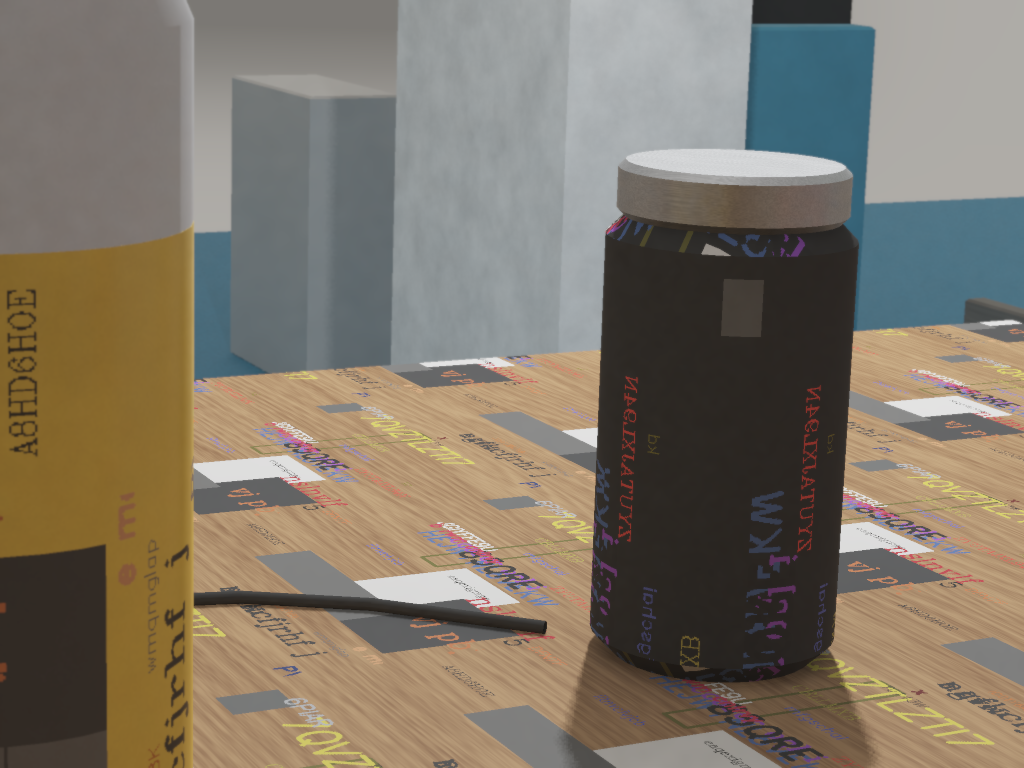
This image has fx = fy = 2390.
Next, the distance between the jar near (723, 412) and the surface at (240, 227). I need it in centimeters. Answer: Approx. 355.2 cm.
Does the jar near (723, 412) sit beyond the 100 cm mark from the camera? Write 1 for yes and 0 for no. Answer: 0
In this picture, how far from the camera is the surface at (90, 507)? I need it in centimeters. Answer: Approx. 40.5 cm.
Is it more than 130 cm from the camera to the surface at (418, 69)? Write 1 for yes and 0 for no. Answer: 1
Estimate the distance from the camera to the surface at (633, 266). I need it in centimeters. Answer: Approx. 62.7 cm.
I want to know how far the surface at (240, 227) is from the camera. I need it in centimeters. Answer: Approx. 412.4 cm.
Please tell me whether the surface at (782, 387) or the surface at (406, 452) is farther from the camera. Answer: The surface at (406, 452).
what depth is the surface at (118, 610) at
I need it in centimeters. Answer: Approx. 41.3 cm.
